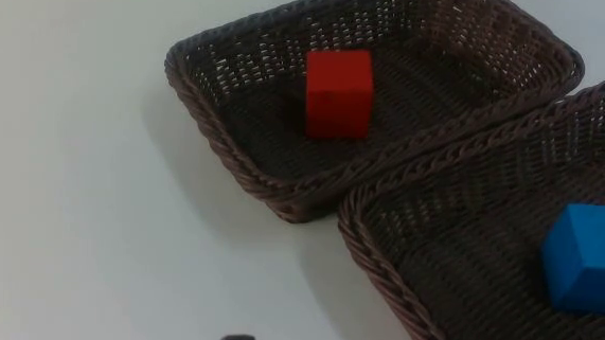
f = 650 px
Across, is the red cube at <340, 87> bigger than 0.03 meters?
A. No
B. Yes
B
Tell me the distance from the viewpoint to the blue cube at <573, 251>.
A. 0.668 meters
B. 0.401 meters
B
Find the distance between the red cube at <340, 87> and the blue cube at <573, 251>.
A. 0.322 meters
B. 0.194 meters
B
